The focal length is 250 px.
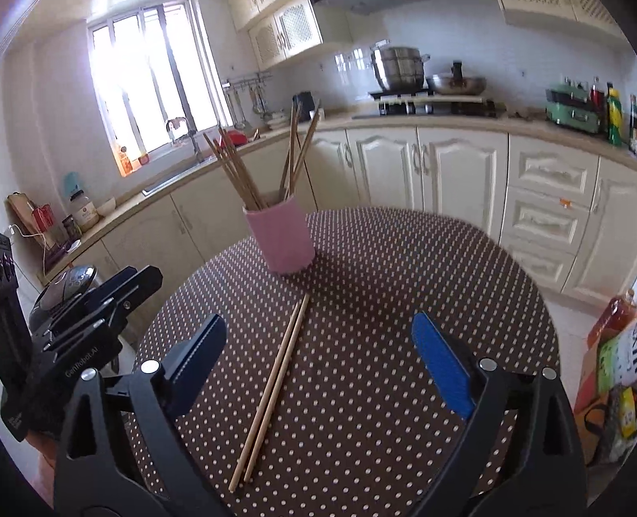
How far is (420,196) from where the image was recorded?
107.5 centimetres

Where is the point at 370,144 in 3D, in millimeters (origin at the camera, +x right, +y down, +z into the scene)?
(252, -550, 1093)

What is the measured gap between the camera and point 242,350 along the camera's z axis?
0.270m

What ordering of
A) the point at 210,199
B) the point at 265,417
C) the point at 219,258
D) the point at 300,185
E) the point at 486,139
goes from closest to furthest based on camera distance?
the point at 265,417, the point at 219,258, the point at 486,139, the point at 210,199, the point at 300,185

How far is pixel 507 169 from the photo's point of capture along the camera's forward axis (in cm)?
68.7

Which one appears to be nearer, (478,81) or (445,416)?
(445,416)

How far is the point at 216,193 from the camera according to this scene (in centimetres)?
117.1

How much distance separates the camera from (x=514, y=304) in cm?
21.3

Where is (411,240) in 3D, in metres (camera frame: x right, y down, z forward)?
(0.141, -0.026, 0.355)

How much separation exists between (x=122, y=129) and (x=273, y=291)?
1721mm

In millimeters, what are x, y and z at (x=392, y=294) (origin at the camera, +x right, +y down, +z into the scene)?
(88, 44, 284)

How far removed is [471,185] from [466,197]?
6.1 centimetres

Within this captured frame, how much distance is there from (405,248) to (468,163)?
0.746 metres

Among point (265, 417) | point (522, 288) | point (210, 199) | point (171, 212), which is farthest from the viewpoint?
point (210, 199)

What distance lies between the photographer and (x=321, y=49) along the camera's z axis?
4.089 feet

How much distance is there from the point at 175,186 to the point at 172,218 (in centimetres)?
15.7

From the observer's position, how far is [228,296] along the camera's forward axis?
0.358 m

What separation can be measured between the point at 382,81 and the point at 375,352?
51.04 inches

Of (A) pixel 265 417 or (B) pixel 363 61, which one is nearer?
(A) pixel 265 417

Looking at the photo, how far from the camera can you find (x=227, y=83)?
141.8cm

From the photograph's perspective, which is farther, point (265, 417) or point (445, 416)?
point (265, 417)

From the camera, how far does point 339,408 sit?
0.634 feet

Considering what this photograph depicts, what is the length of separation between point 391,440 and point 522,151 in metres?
0.962
